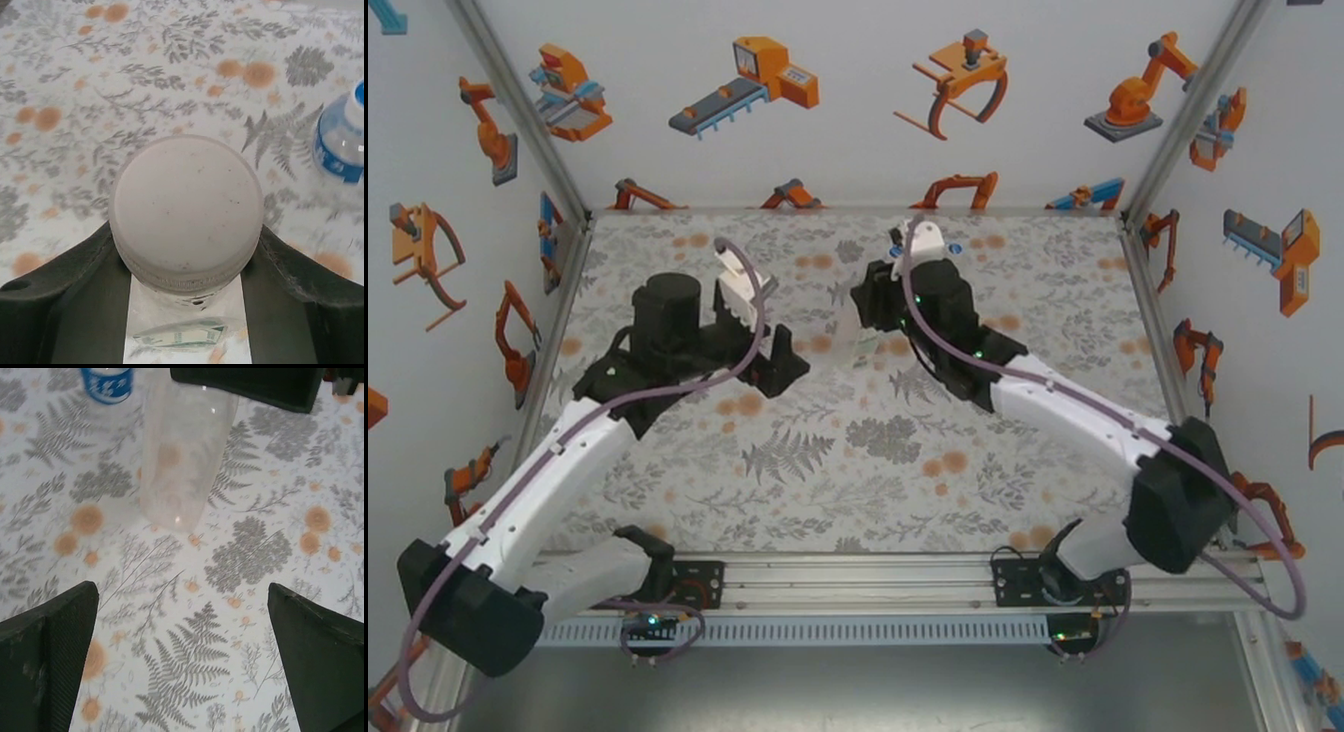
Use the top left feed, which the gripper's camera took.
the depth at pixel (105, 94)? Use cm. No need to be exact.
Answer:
51 cm
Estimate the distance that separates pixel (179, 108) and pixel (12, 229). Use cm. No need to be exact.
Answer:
26 cm
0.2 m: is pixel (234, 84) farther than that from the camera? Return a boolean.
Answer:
true
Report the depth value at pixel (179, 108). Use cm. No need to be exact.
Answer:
47 cm
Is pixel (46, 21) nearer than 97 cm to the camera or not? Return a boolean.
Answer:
true
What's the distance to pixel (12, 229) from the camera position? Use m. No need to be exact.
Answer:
0.46 m
